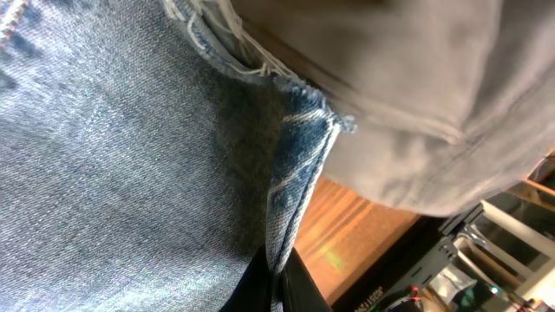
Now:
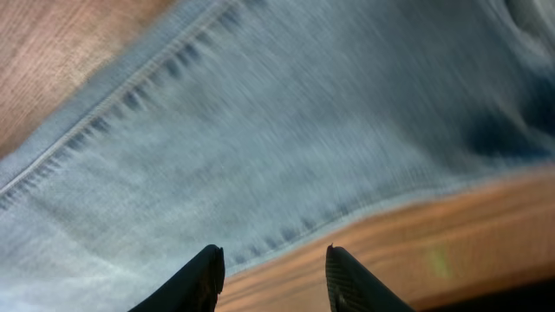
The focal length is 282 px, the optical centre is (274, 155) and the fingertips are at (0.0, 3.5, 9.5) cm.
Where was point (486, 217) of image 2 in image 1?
[349, 219]
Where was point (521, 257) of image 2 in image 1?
[379, 235]
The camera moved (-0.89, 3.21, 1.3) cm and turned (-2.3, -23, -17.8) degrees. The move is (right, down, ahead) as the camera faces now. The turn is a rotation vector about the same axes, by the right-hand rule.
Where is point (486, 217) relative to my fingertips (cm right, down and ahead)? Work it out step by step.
Same point in image 1: (349, 219)
Lens distortion: small
Without the rotation = (349, 219) rotated by (2.3, 23, 17.8) degrees = (461, 262)
Parallax in y = 262 - 217 = 45 px
Pixels from centre = 262 - 155 = 107 px
Depth = (focal length · move down - pixels from centre · move ahead) / parallax = (282 · 3.21 - 107 · 1.3) / 45 = (905.22 - 139.1) / 45 = 766.12 / 45 = 17.0 cm
Right of the camera = (x - centre x) · depth / focal length = (486 - 274) · 17.0 / 282 = 12.8 cm
Down from the camera = (y - centre y) · depth / focal length = (217 - 155) · 17.0 / 282 = 3.7 cm
Offset = (right, down, depth) - fingertips = (12.8, 3.7, 17.0) - (0.0, 3.5, 9.5) = (12.8, 0.2, 7.5) cm
Between the fingers? no
